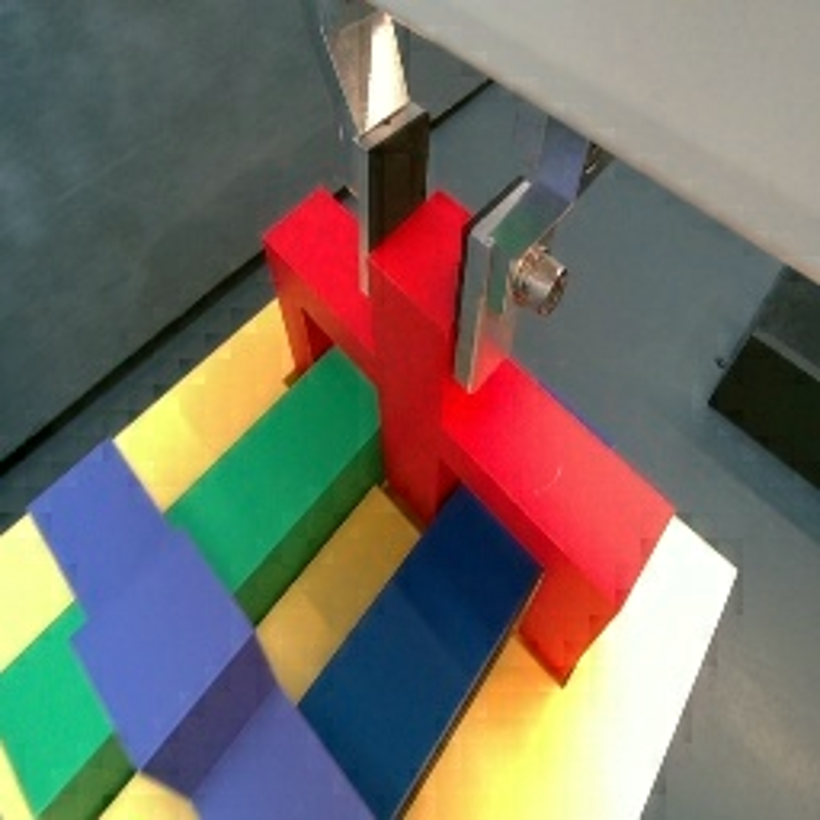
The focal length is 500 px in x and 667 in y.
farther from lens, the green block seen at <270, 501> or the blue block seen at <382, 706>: green block
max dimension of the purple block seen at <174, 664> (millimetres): 42
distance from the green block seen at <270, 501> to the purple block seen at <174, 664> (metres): 0.074
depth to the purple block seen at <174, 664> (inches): 4.4
